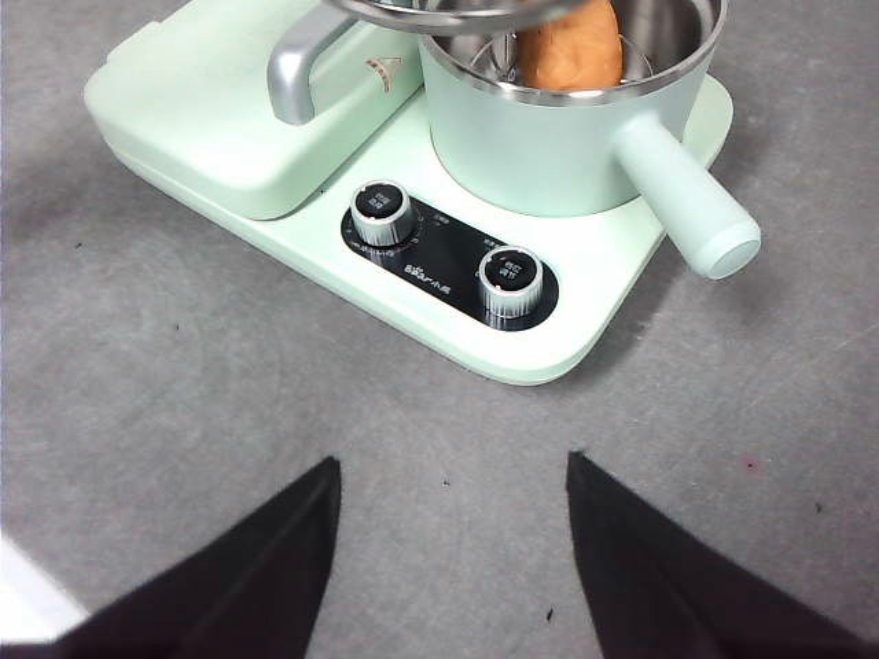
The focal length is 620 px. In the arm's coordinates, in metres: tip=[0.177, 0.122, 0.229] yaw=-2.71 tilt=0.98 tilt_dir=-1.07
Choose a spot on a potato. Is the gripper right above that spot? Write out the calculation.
Potato: pixel (569, 54)
Spot straight below the gripper: (496, 639)
Error right in the picture ≈ 0.051 m
Error up in the picture ≈ 0.239 m
Picture right, in the arm's axes = (cos(yaw), sin(yaw)) = (cos(-2.71), sin(-2.71)) = (-0.908, -0.418)
Picture up, in the arm's axes = (-sin(yaw), cos(yaw)) = (0.418, -0.908)
Move = error right · picture right + error up · picture up = 0.051 · (-0.908, -0.418) + 0.239 · (0.418, -0.908) = (0.054, -0.238) m
Goal = tip + move = (0.177, 0.122) + (0.054, -0.238) = (0.231, -0.116) m
Distance to move = √(0.054² + (-0.238)²) = 0.244 m
Lined up (within 0.02 m)? 0.244 ≥ 0.02, so no
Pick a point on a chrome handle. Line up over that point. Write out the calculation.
Chrome handle: pixel (324, 24)
Spot straight below the gripper: (496, 639)
Error right in the picture ≈ -0.078 m
Error up in the picture ≈ 0.286 m
Picture right, in the arm's axes = (cos(yaw), sin(yaw)) = (cos(-2.71), sin(-2.71)) = (-0.908, -0.418)
Picture up, in the arm's axes = (-sin(yaw), cos(yaw)) = (0.418, -0.908)
Move = error right · picture right + error up · picture up = -0.078 · (-0.908, -0.418) + 0.286 · (0.418, -0.908) = (0.190, -0.227) m
Goal = tip + move = (0.177, 0.122) + (0.190, -0.227) = (0.367, -0.105) m
Distance to move = √(0.190² + (-0.227)²) = 0.296 m
Lined up to begin with (within 0.02 m)? 0.296 ≥ 0.02, so no
